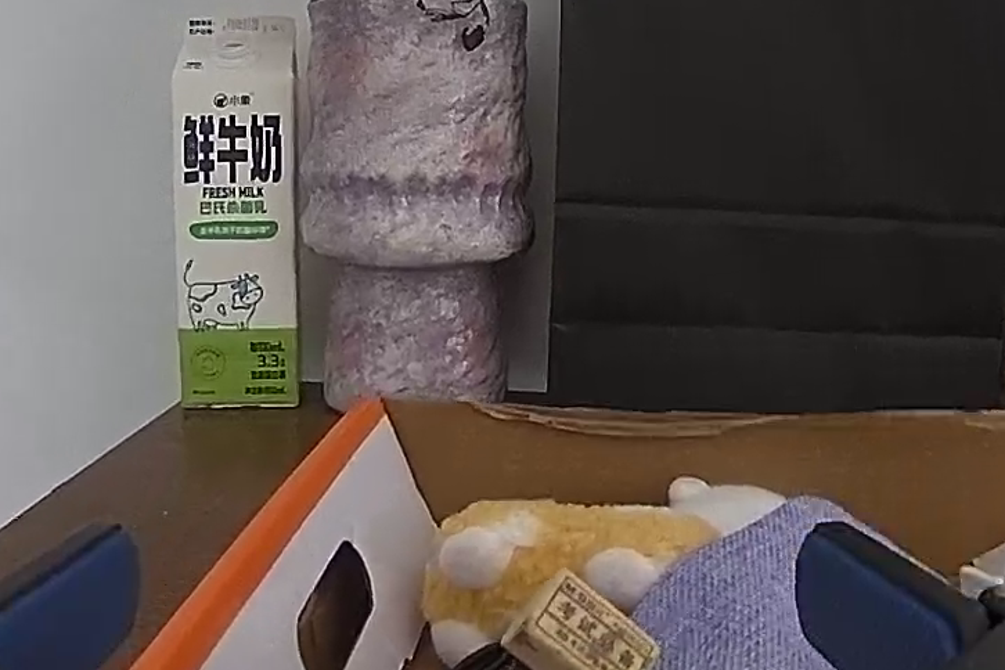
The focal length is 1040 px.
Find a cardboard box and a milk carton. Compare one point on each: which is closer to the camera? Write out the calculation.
Cardboard box: pixel (288, 652), depth ~ 23.8 cm
Milk carton: pixel (236, 64), depth ~ 58.8 cm
Compare the depths: 23.8 < 58.8
Answer: cardboard box
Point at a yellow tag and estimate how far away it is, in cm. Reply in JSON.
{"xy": [573, 640], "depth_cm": 21.8}
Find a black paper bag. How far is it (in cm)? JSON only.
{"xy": [789, 39], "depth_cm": 52.4}
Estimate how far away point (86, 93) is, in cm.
69.6
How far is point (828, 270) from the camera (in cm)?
53.2
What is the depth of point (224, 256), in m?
0.597
